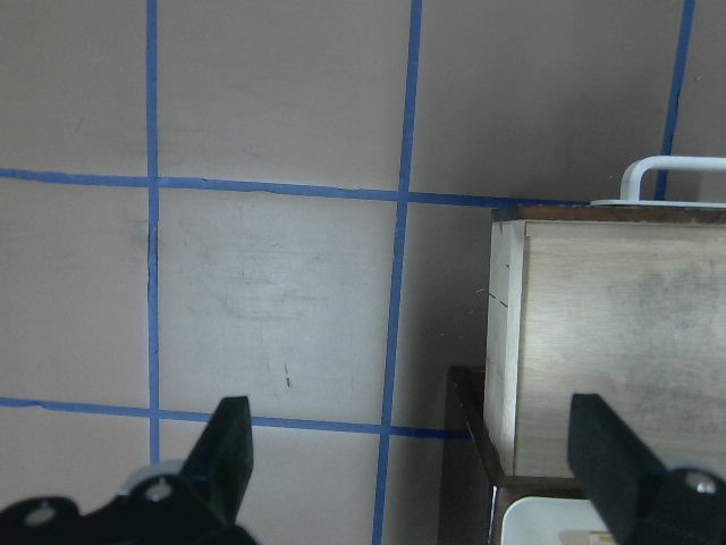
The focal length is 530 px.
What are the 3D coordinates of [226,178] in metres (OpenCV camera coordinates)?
(-0.139, -0.087, 0.505)

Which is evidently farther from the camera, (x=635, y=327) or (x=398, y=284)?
(x=398, y=284)

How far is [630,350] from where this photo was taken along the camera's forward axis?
0.393 m

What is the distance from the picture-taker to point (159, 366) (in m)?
0.538

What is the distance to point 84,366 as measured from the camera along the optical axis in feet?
1.773

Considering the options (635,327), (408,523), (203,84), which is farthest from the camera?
(408,523)

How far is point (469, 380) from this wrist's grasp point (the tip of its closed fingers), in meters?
0.345

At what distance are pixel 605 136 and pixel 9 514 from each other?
1.681 feet

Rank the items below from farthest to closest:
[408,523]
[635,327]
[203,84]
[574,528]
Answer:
[408,523]
[203,84]
[635,327]
[574,528]

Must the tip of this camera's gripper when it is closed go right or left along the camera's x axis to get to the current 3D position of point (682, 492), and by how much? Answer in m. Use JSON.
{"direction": "right", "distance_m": 0.045}

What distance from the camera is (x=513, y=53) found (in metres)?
0.479

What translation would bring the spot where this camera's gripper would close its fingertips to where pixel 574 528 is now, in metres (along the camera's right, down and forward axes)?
(0.106, 0.111, 0.148)

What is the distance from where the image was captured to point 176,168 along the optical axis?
504mm

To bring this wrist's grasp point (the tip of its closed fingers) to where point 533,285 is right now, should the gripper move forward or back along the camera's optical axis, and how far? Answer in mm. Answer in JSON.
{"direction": "forward", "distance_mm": 226}

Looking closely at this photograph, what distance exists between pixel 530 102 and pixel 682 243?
0.608ft

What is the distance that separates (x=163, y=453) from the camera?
55.4 centimetres

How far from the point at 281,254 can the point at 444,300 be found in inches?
6.46

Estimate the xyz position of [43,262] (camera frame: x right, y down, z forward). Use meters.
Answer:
(-0.325, -0.008, 0.523)

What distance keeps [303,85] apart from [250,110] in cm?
5.5

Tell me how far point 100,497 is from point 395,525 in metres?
0.316

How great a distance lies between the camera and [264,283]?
0.521m

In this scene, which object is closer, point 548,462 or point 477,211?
point 548,462

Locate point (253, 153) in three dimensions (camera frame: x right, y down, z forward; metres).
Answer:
(-0.112, -0.110, 0.500)

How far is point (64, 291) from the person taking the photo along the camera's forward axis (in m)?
0.528

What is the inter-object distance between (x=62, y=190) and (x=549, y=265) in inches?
17.75

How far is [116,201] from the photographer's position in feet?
1.677

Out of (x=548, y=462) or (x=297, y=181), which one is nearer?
(x=548, y=462)
